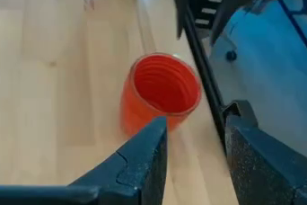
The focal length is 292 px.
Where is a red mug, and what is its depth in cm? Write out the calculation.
Position in the image: (159, 94)
Endpoints: (122, 97), (200, 86)
Size in pixels = √((200 - 122)² + (97 - 86)²) = 79 px
Real size ≈ 9.6 cm
Distance from the camera = focal length × real size / size in pixels = 292 × 9.6 / 79 = 35.5 cm
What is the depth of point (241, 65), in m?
1.93
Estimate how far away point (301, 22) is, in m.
2.57
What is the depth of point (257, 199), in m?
0.08
